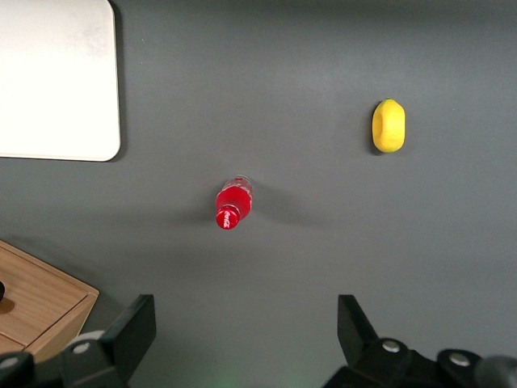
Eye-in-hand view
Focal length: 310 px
Carrying the yellow lemon to the cabinet at column 39, row 300 means a horizontal move to the left in the frame.
The red bottle is placed, relative to the yellow lemon, to the left in this shot.
The vertical direction in the picture that takes the cabinet at column 39, row 300 to the yellow lemon is up.
In this shot, the vertical image direction of the yellow lemon with respect to the red bottle is up.
